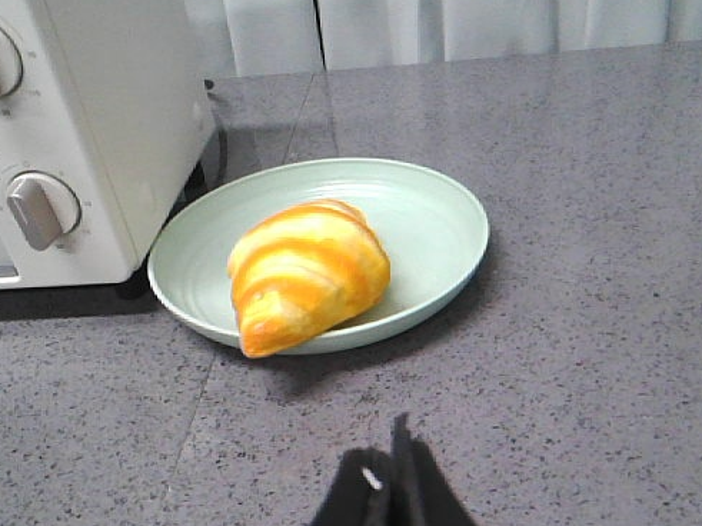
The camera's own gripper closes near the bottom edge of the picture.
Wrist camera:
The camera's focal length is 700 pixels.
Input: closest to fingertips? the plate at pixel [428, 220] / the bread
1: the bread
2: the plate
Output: 1
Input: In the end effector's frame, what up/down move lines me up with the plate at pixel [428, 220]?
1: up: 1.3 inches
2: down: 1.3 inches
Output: 2
